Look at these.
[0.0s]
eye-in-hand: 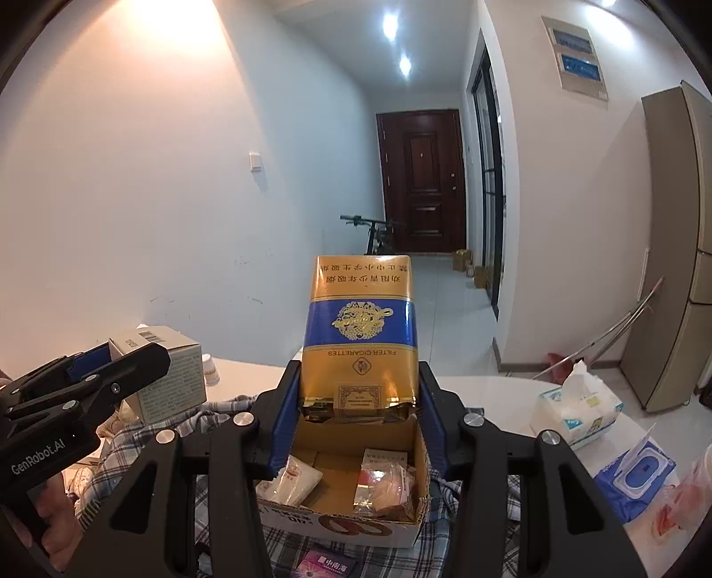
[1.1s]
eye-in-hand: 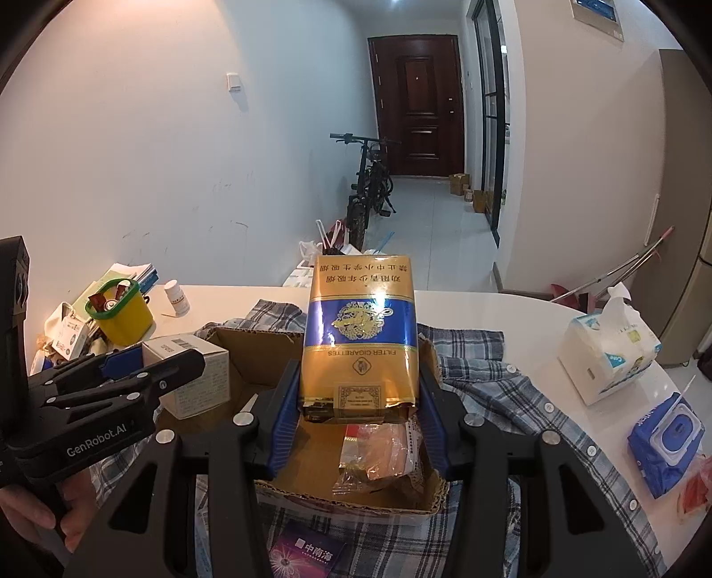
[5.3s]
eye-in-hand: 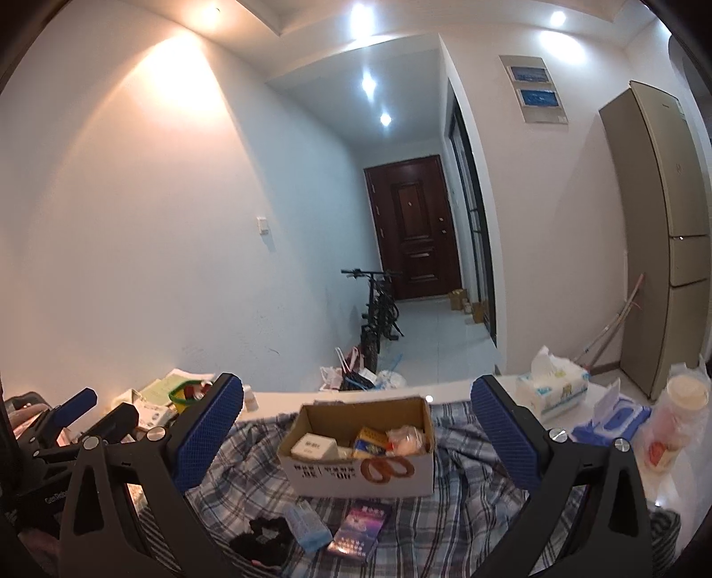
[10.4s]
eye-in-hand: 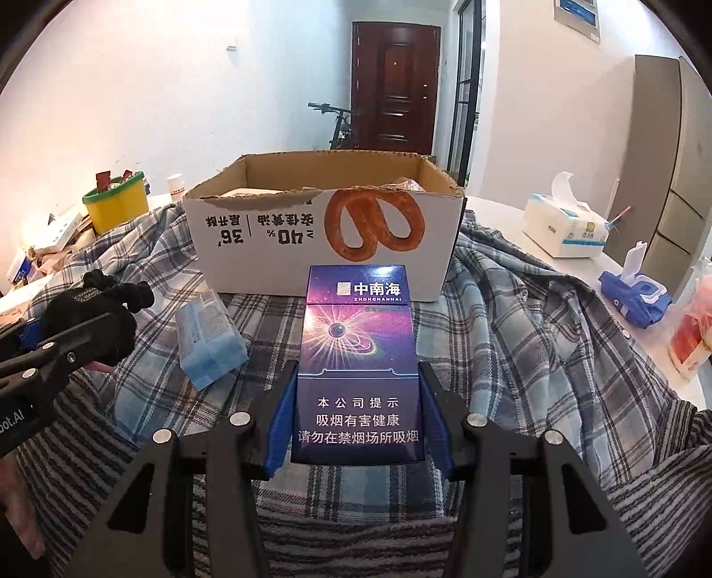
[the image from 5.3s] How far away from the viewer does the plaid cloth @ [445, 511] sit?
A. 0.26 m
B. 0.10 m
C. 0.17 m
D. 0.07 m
A
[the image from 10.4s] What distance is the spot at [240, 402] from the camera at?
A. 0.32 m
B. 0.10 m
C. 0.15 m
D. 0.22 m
C
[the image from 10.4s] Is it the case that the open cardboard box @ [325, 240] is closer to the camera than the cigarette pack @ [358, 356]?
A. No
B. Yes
A
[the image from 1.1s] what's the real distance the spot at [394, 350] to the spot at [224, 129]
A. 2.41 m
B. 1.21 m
B
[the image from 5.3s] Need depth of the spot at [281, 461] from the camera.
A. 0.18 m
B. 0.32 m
B
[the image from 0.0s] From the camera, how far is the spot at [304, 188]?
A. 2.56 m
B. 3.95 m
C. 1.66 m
C
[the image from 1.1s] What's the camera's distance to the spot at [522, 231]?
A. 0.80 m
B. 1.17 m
B
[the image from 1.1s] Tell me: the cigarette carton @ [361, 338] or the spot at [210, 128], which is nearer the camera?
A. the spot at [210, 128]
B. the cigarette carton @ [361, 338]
B
